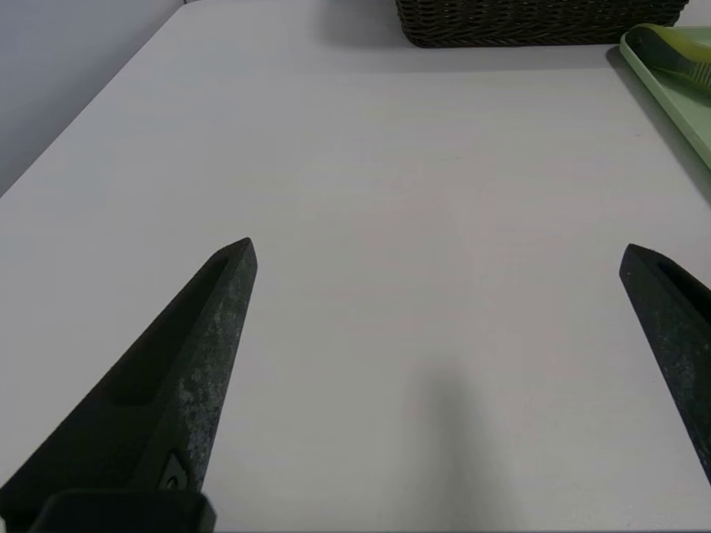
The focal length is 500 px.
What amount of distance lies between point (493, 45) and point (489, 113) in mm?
121

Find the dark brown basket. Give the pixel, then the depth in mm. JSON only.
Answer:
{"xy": [545, 17], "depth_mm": 396}

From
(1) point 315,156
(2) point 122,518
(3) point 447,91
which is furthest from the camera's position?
(3) point 447,91

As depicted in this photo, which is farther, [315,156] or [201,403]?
[315,156]

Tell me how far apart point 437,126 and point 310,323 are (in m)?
0.182

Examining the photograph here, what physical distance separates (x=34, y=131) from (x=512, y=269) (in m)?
0.362

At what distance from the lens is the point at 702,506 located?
15.0 centimetres

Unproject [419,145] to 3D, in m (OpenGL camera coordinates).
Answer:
(0.042, 0.078, -0.319)

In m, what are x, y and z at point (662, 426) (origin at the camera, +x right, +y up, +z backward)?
(0.113, -0.059, -0.171)

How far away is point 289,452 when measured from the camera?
0.593 feet

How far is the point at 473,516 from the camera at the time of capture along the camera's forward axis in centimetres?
15.7

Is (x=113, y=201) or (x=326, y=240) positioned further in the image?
(x=113, y=201)

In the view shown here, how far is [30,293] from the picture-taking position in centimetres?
25.5

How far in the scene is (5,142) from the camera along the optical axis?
36.2cm

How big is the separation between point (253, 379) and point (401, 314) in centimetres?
6.9

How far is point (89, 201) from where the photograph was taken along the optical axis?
307 mm

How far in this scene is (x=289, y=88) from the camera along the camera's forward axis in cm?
39.5

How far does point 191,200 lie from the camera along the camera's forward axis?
0.299 meters
